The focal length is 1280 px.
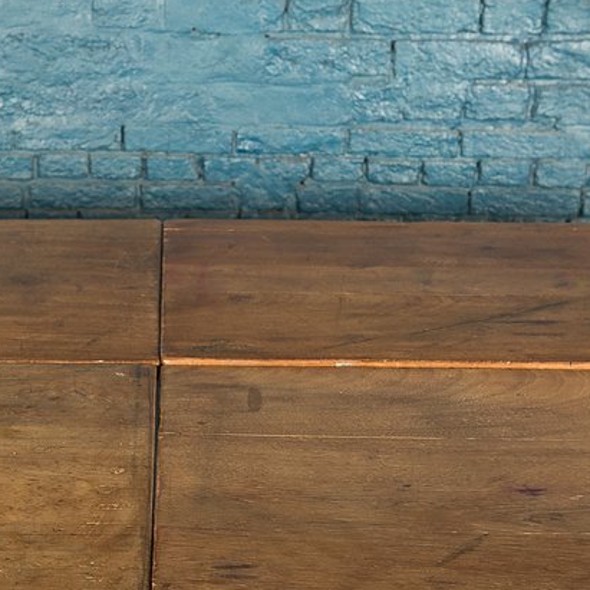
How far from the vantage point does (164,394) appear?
4.89ft

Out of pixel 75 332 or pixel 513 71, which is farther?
pixel 513 71

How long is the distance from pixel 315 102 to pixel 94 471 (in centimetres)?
180

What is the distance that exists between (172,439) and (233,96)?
1.68 m

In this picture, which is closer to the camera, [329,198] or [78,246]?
[78,246]

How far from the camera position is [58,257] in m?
2.02

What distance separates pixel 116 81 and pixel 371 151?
601 mm

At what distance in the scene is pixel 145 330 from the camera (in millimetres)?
1701

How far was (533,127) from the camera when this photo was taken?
119 inches

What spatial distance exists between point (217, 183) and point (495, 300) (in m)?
1.25

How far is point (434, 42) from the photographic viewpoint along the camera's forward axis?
295 cm

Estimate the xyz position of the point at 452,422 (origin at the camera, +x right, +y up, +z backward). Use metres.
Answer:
(0.17, -0.14, -1.44)

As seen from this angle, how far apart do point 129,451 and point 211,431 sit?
10 centimetres

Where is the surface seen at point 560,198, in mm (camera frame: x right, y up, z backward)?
(607, 218, -3073)

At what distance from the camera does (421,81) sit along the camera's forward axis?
297cm

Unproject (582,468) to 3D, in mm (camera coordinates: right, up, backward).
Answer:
(292, -179, -1342)

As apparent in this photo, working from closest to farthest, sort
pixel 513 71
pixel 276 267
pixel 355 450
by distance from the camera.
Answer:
pixel 355 450
pixel 276 267
pixel 513 71

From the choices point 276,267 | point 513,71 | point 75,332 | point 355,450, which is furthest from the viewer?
point 513,71

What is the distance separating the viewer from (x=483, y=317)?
5.89ft

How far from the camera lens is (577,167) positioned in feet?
10.0

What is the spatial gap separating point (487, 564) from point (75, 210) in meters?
2.01

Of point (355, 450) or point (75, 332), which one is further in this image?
point (75, 332)

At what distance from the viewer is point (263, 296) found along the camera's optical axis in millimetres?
1858
